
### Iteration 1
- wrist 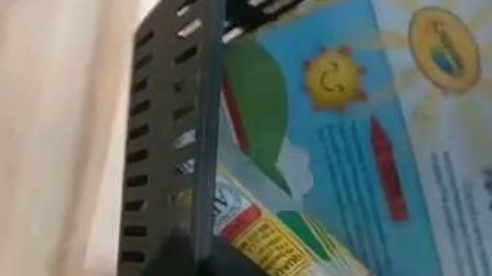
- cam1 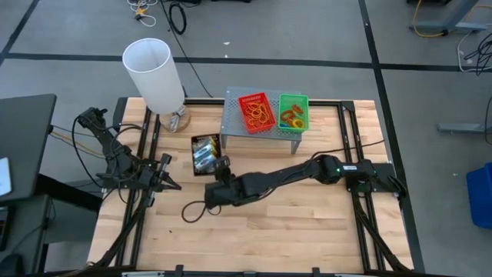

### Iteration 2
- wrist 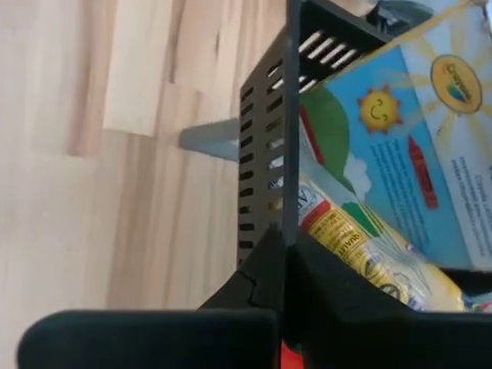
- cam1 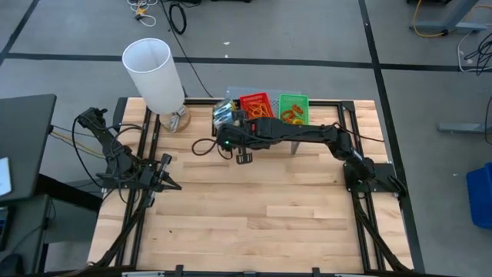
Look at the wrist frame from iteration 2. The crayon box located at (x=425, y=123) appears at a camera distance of 109 mm.
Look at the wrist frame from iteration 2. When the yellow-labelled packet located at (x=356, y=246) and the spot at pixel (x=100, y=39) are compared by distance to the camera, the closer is the yellow-labelled packet located at (x=356, y=246).
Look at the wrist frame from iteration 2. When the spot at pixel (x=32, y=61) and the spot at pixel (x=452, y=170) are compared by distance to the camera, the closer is the spot at pixel (x=452, y=170).
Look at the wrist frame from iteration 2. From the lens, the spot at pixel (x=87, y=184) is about 265 mm away.
